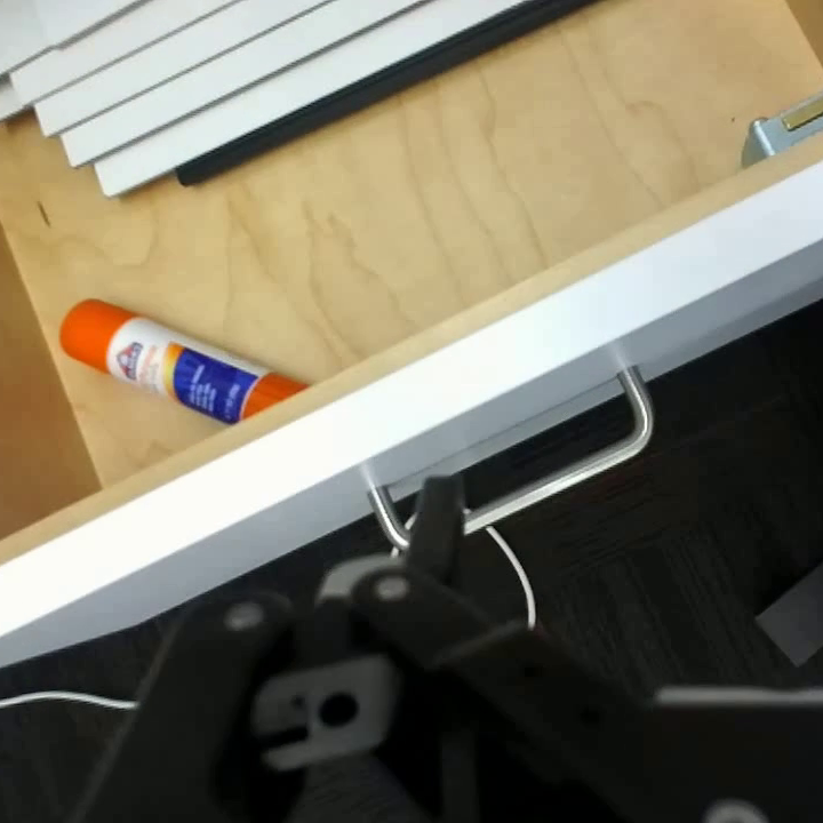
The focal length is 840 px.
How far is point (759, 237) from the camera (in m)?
0.221
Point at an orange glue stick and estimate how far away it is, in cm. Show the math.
Position in the image: (180, 362)
Edge pixels: (167, 396), (191, 338)
Size in the image = √((191 - 167)² + (396 - 338)²) = 63 px
Actual size ≈ 2.4 cm
Depth = focal length · actual size / size in the image = 840 · 2.4 / 63 = 32.0 cm
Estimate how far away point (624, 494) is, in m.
0.981
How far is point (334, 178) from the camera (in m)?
0.341
